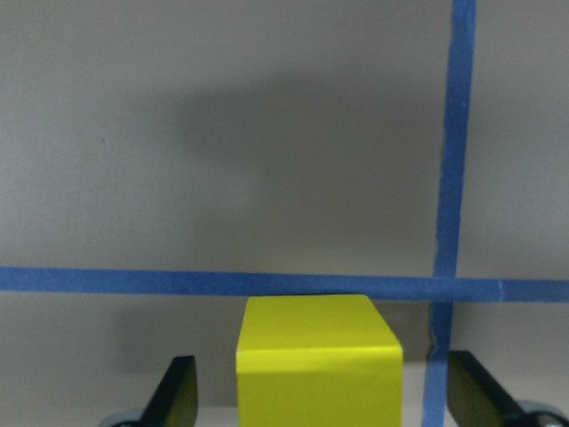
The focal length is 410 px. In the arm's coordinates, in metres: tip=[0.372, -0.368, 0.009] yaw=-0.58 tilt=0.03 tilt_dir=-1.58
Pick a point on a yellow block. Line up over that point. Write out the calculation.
Yellow block: at (319, 357)
Where the gripper would land: (316, 348)
Error right in the picture ≈ -0.003 m
Error up in the picture ≈ 0.022 m (measured parallel to the ground, though from here the point appears below the landing spot)
Picture right, in the arm's axes = (cos(yaw), sin(yaw)) = (cos(-0.58), sin(-0.58)) = (0.836, -0.548)
Picture up, in the arm's axes = (-sin(yaw), cos(yaw)) = (0.548, 0.836)
Move = error right × picture right + error up × picture up = -0.003 × (0.836, -0.548) + 0.022 × (0.548, 0.836) = (0.010, 0.020) m
Target = tip + move = (0.372, -0.368) + (0.010, 0.020) = (0.382, -0.348) m
Length of the move = √(0.010² + 0.020²) = 0.022 m
Lined up already (within 0.02 m)? 0.022 ≥ 0.02, so no
